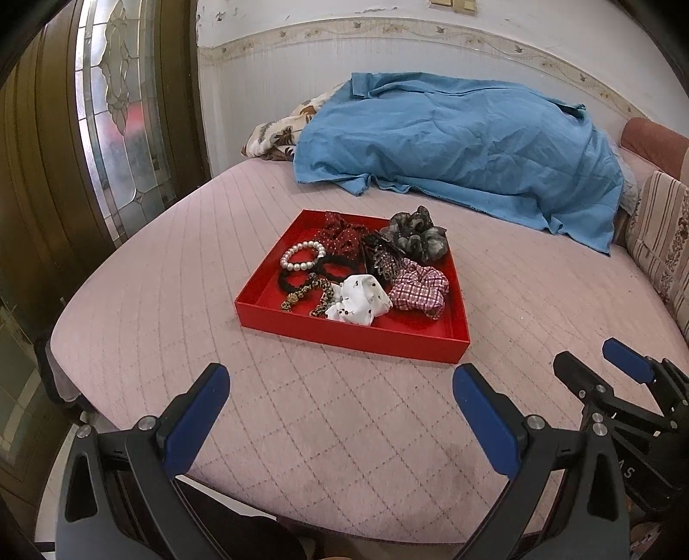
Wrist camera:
The distance from the camera to the red tray located at <344, 333> is 9.7 inches.
In terms of distance to the camera, between the blue blanket located at <465, 142> and the dark grey scrunchie located at <415, 232> the larger belongs to the blue blanket.
Pixel <388, 491> lies at a distance from the red dotted scrunchie located at <342, 234> of about 12.8 inches.
Of the white dotted scrunchie located at <359, 300> and the red dotted scrunchie located at <342, 234>, the shallower in depth is the white dotted scrunchie.
Looking at pixel <271, 441> and the red checked scrunchie located at <420, 290>, what sits nearer the lens is pixel <271, 441>.
The blue blanket located at <465, 142> lies at a distance from the red tray located at <344, 333> of about 22.5 inches.
Of pixel <388, 491> and pixel <339, 434>, the one sitting further away is pixel <339, 434>.
Seen from the camera, pixel <310, 211> lies further off than pixel <326, 317> by about 6.3 inches.
